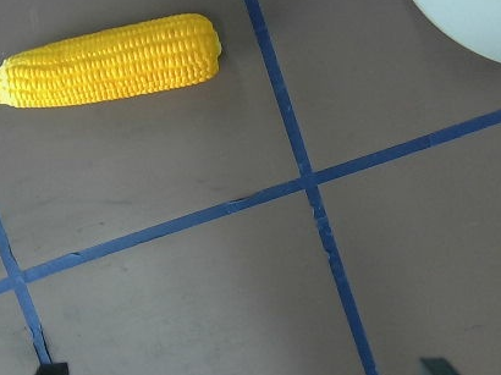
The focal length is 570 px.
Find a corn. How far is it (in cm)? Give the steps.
Location: (164, 53)
Edges: (86, 35), (99, 100)
Size in pixels = sqrt((99 - 86)^2 + (100 - 35)^2) = 66 px
True size ≈ 4.5 cm
Depth = focal length * true size / size in pixels = 570 * 4.5 / 66 = 38.9 cm
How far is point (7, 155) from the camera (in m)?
0.434
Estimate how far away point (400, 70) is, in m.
0.429
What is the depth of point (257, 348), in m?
0.446
